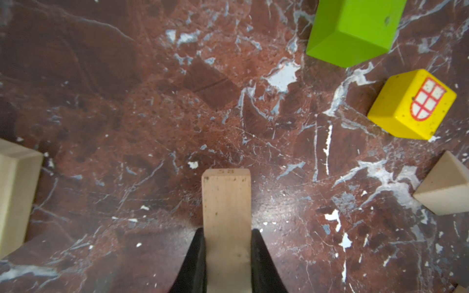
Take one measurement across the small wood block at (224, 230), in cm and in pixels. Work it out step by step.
Actual size ≈ 2.4 cm
Endpoints: (203, 231), (250, 230)
Size in pixels = sqrt((250 - 203)^2 + (231 - 230)^2) = 47 px
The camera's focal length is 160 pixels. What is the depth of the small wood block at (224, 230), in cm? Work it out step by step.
Depth = focal length * actual size / size in pixels = 160 * 2.4 / 47 = 8.2 cm
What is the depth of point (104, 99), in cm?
9.8
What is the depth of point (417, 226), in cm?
13.0
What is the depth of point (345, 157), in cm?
11.6
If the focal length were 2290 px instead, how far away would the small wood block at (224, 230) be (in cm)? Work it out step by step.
Depth = focal length * actual size / size in pixels = 2290 * 2.4 / 47 = 116.9 cm
